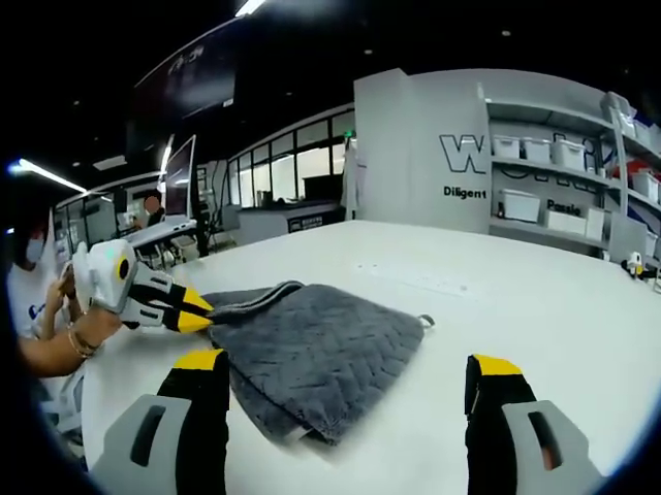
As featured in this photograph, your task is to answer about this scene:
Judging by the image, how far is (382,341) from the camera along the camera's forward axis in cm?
19.6

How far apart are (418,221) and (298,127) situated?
127.41 inches

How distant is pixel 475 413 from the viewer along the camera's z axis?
0.209 ft

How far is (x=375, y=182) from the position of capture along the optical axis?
2.665m

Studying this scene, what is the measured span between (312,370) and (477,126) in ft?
9.047

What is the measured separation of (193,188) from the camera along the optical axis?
483mm

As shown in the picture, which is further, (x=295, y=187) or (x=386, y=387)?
(x=295, y=187)

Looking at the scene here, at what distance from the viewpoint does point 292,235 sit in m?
0.861

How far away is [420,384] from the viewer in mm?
172

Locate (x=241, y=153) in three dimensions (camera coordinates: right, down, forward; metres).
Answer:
(-2.960, -3.038, 5.333)

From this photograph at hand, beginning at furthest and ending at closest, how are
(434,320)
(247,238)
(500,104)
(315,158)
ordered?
1. (315,158)
2. (247,238)
3. (500,104)
4. (434,320)

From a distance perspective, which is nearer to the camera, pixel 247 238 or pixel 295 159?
pixel 247 238

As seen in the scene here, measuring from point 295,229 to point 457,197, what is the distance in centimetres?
188.7

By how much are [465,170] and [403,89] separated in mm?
1308

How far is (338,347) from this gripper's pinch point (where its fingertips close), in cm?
6.7

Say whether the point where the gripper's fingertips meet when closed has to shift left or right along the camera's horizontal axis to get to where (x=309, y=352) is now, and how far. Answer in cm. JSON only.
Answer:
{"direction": "left", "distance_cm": 4.2}

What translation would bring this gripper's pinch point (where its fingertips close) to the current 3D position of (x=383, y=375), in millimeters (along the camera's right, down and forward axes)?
(22, 43, 32)

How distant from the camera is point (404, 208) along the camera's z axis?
8.568 ft

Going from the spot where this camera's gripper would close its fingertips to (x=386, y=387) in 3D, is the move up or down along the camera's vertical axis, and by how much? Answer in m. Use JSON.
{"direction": "down", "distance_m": 0.052}

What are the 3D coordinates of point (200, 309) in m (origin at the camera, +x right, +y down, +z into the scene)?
(-0.179, 0.066, 0.228)

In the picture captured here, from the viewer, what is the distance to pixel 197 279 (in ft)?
1.442

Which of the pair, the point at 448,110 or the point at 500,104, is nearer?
the point at 500,104

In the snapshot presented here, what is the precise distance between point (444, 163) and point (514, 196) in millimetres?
955

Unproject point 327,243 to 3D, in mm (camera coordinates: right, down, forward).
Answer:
(-49, -44, 707)

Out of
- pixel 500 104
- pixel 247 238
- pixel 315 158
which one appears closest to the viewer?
pixel 500 104

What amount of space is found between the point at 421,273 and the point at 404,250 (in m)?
0.189

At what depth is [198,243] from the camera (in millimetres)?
662
